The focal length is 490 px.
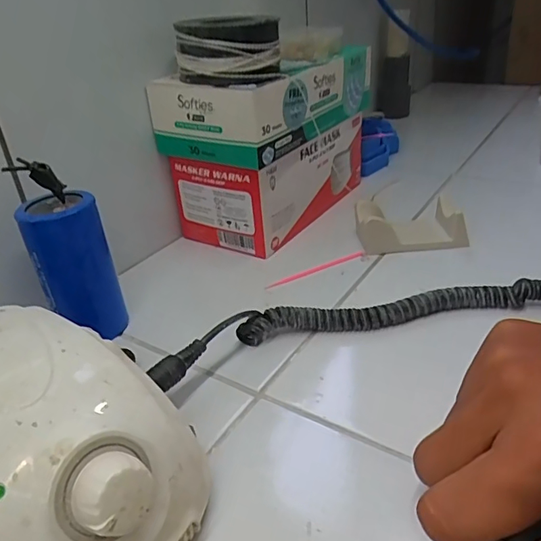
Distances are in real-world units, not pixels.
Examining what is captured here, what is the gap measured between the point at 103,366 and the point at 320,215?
308 mm

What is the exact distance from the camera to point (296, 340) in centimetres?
33.7

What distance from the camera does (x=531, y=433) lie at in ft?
0.57

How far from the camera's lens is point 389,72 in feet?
2.55

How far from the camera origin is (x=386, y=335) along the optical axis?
335 mm

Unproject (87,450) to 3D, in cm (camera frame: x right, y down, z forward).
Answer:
(-7.0, 6.9, 18.6)

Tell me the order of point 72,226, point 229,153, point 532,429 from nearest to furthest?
point 532,429 → point 72,226 → point 229,153

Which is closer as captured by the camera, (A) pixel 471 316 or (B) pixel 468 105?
(A) pixel 471 316

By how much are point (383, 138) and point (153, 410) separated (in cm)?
47.9

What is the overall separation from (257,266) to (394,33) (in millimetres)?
455

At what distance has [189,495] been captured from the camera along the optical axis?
0.688ft

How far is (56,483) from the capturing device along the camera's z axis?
0.18 metres

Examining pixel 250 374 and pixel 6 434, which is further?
pixel 250 374

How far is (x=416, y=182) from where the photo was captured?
3.068ft

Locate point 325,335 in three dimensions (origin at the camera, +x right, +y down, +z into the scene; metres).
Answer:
(0.038, 0.045, 0.335)

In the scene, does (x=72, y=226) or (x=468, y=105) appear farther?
(x=468, y=105)

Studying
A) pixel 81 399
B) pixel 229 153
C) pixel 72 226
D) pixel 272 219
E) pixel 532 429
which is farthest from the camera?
pixel 272 219

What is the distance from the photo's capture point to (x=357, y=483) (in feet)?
0.80

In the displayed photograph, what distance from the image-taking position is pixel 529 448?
0.17 meters

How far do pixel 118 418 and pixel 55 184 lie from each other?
0.17 metres

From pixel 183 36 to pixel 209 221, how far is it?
0.15 metres

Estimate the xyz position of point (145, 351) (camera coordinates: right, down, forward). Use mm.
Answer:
(-88, 57, 341)

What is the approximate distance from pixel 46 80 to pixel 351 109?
2.957ft
